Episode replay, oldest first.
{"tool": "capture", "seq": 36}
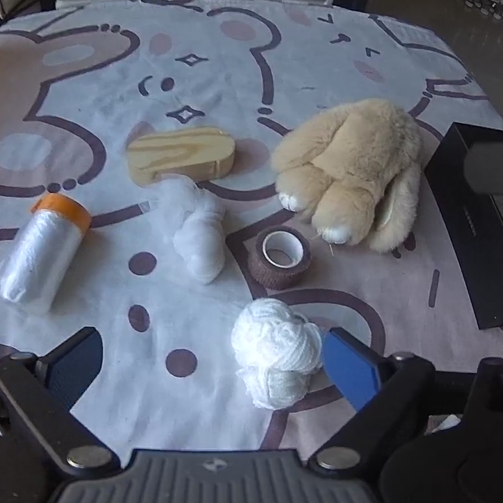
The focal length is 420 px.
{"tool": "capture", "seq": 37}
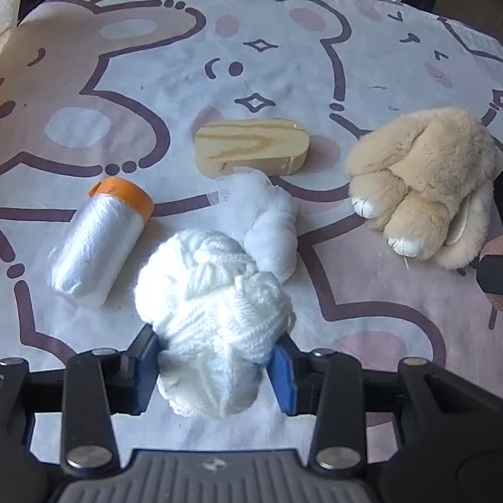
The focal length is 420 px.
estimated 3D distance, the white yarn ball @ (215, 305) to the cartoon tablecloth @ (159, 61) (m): 0.352
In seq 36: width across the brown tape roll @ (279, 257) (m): 0.044
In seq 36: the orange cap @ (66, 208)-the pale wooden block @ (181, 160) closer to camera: orange cap
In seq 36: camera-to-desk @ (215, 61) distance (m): 0.466
